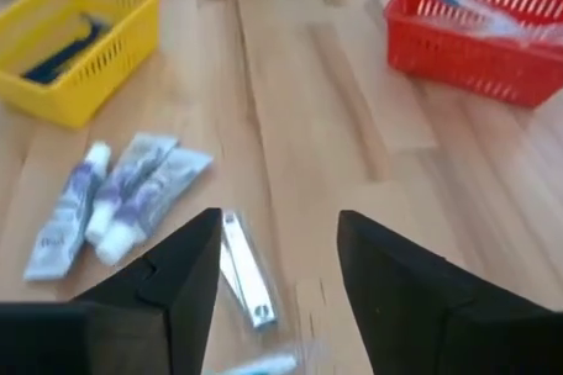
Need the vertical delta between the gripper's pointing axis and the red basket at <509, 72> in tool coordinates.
0.8 centimetres up
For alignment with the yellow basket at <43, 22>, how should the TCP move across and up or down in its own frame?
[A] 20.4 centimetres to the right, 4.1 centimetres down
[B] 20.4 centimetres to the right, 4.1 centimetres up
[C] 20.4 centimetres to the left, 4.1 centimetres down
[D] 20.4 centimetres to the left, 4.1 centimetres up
D
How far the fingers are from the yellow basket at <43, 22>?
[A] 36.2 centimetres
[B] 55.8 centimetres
A
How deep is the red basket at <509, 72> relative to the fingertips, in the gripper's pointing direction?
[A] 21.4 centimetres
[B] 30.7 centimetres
A
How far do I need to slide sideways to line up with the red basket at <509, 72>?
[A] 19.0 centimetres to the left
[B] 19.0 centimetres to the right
B
